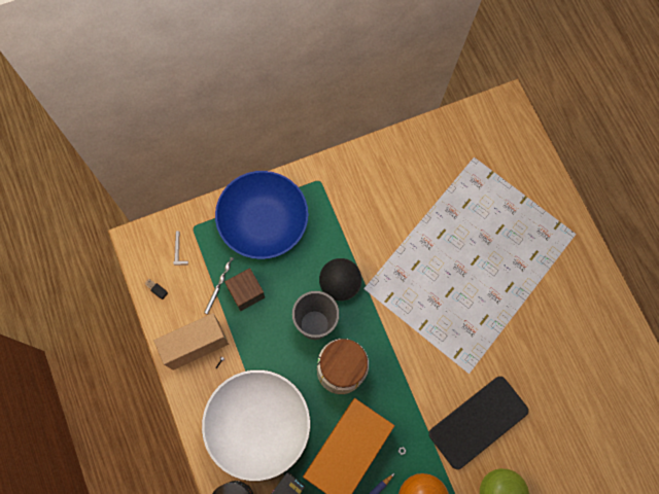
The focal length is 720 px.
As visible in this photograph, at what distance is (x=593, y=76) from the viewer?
6.479 feet

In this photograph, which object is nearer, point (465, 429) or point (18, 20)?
point (18, 20)

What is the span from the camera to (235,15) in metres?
1.06

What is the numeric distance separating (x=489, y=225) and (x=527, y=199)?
0.08 metres

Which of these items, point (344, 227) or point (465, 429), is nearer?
point (465, 429)

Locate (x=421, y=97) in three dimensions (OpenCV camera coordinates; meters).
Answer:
(0.207, -0.336, 1.620)

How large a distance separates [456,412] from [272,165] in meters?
0.77

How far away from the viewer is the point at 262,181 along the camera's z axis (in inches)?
45.99

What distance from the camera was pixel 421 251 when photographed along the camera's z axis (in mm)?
1172

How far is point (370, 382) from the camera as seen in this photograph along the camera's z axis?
3.651 feet

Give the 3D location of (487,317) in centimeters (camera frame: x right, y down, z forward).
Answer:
(25.1, 11.2, 114.7)

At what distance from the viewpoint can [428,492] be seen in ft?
3.31

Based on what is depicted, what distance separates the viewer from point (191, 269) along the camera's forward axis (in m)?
1.15

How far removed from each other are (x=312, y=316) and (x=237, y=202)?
8.74 inches

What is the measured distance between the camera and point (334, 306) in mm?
1055

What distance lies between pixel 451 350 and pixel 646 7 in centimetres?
142.3

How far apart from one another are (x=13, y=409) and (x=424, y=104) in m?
1.08

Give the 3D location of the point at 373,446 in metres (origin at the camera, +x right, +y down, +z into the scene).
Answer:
(0.062, 0.283, 1.025)

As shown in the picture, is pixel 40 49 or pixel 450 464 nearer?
pixel 40 49

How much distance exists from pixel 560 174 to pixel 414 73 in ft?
1.37

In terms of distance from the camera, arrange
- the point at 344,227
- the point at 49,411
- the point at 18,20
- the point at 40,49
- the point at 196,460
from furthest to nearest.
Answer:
1. the point at 49,411
2. the point at 344,227
3. the point at 196,460
4. the point at 40,49
5. the point at 18,20

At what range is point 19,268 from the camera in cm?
177.6

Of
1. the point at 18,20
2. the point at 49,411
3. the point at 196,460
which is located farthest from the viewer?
the point at 49,411
